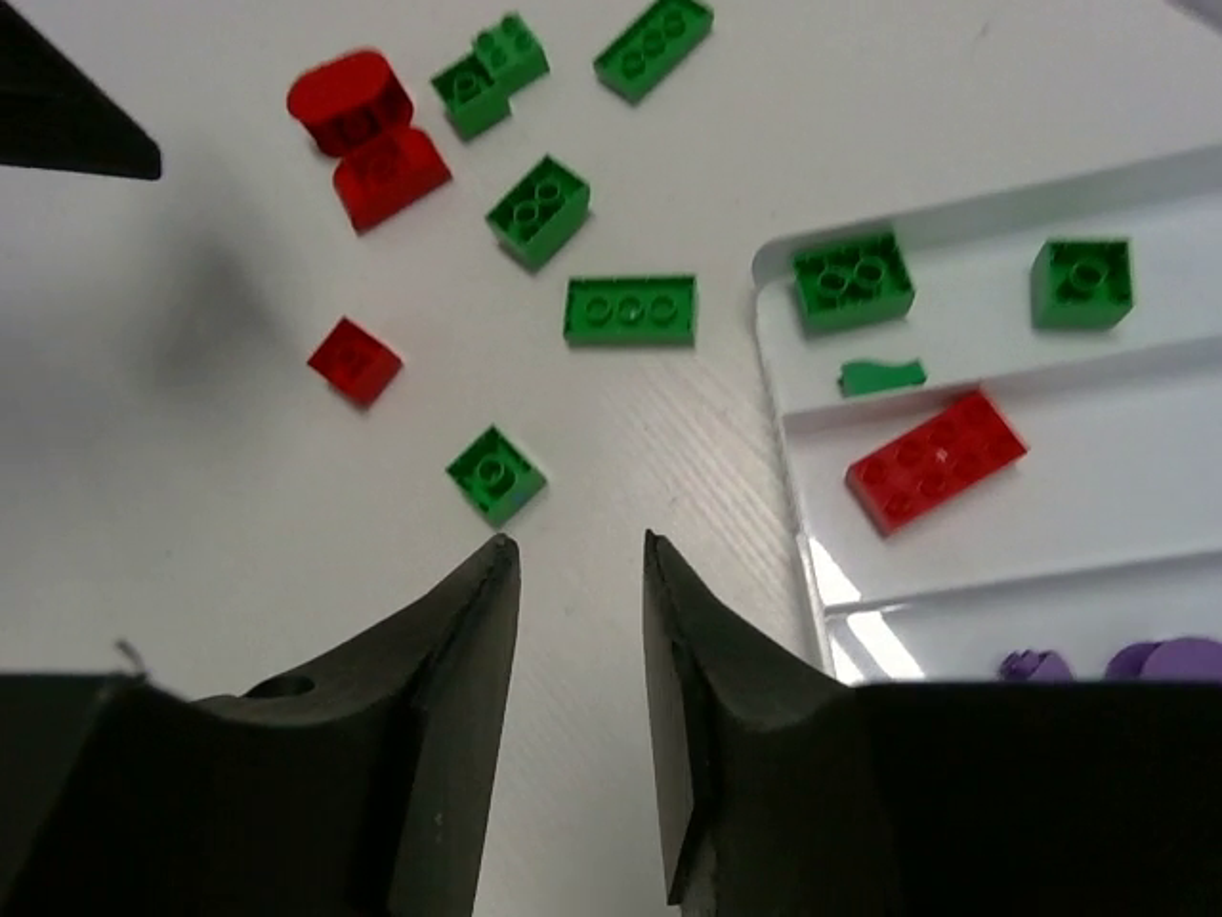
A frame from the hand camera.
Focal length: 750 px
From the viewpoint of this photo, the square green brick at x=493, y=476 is 35 centimeters away.
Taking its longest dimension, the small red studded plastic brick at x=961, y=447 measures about 7 centimeters.
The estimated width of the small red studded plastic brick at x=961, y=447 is 3 centimeters.
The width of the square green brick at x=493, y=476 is 4 centimeters.
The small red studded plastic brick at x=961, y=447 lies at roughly 30 centimeters from the camera.
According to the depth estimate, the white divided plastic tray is 30 centimeters from the camera.
